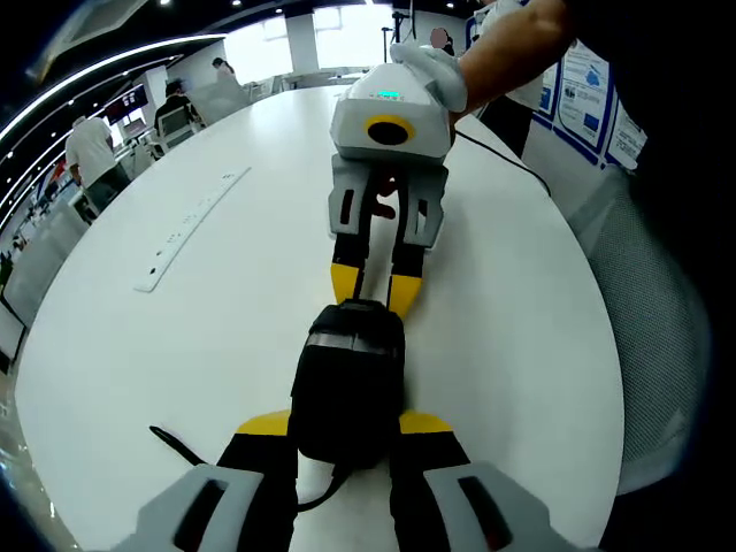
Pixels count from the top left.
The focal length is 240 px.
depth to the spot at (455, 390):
6.2 inches.
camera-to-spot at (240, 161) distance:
16.3 inches.
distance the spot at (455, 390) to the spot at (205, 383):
7.8 inches.
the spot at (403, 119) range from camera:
4.0 inches.
